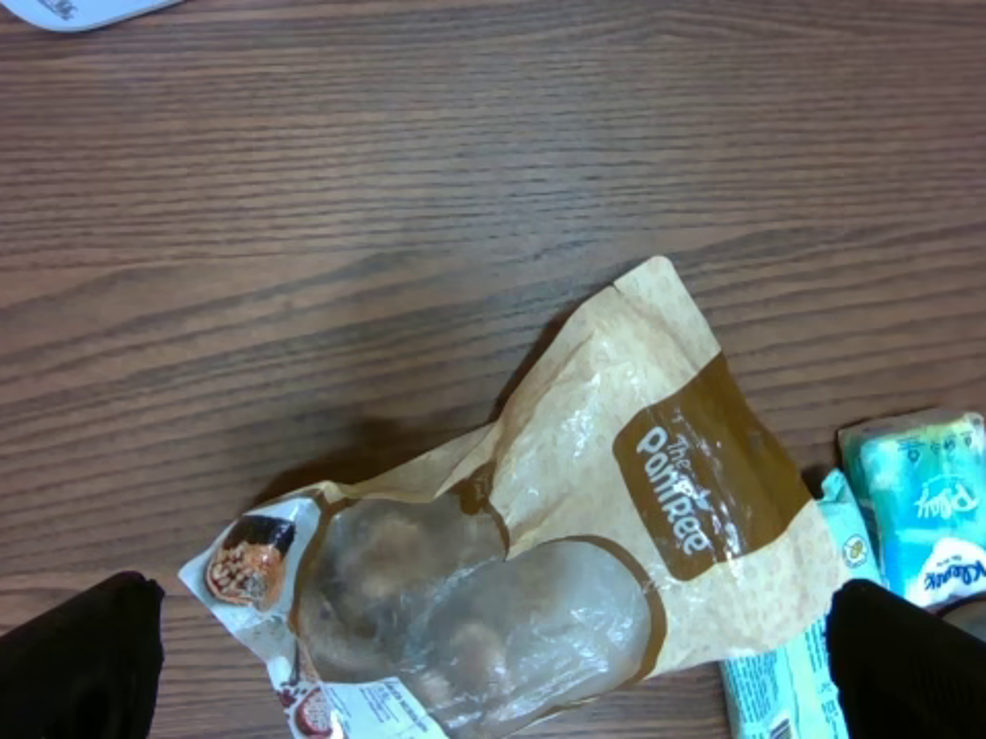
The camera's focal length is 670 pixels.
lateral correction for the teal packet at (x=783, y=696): right
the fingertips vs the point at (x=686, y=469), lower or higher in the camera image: lower
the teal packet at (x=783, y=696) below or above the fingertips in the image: below
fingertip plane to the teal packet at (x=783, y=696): 11.9 cm
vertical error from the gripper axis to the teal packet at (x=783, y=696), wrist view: down by 16.4 cm
